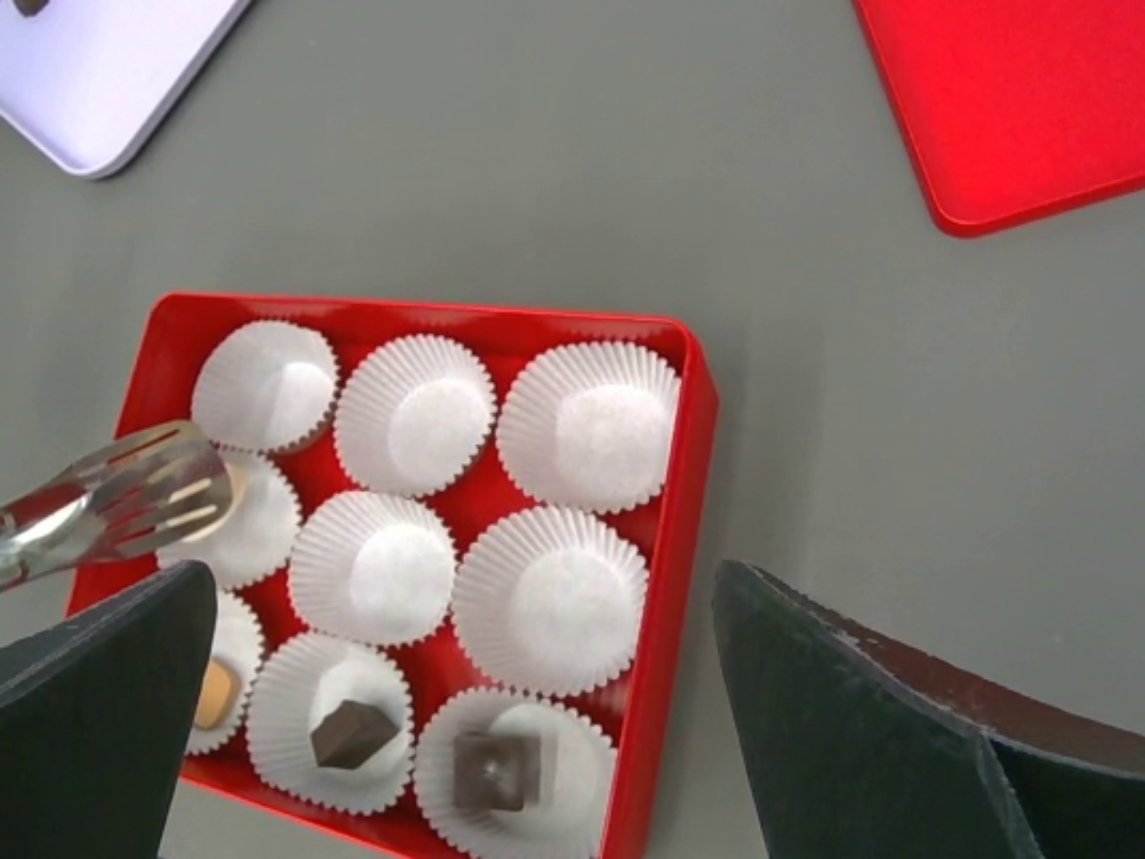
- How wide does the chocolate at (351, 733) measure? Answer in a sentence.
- To grasp the chocolate at (351, 733), the gripper must open about 3.2 cm.
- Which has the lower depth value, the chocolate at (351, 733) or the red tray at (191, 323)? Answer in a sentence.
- Between the chocolate at (351, 733) and the red tray at (191, 323), the one that comes first in depth is the chocolate.
